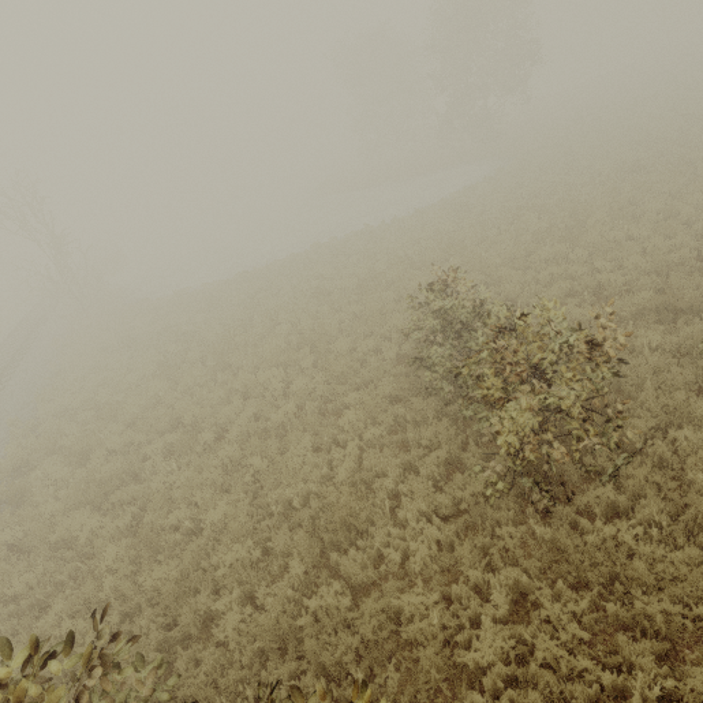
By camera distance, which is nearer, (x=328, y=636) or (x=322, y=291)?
(x=328, y=636)

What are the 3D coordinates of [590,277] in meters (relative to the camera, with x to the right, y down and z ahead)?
(5.74, -1.79, 10.22)

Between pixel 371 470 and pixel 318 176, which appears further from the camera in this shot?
pixel 318 176

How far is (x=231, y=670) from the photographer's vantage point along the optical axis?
5.44 m

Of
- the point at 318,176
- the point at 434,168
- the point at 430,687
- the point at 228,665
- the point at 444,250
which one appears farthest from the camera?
the point at 318,176

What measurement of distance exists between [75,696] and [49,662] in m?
0.67

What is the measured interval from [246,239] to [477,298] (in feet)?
103

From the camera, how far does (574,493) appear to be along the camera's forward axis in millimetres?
5099

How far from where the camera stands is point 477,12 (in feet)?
91.7

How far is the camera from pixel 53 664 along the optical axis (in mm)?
3207

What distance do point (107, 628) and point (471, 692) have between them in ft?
12.1

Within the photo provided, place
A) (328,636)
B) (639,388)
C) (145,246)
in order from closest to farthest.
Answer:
1. (328,636)
2. (639,388)
3. (145,246)

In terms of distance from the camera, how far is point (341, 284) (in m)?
16.1

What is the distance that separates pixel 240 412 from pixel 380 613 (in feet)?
21.6

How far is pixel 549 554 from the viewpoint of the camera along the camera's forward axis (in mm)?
5242

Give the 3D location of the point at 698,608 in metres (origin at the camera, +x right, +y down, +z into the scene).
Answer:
(3.60, 2.65, 4.48)

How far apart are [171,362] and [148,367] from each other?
2.62 ft

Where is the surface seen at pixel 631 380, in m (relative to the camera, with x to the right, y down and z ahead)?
(4.96, 0.49, 7.57)

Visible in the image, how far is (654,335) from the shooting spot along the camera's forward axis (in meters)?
7.88

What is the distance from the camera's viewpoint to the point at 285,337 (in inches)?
571

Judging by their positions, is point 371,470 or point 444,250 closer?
point 371,470
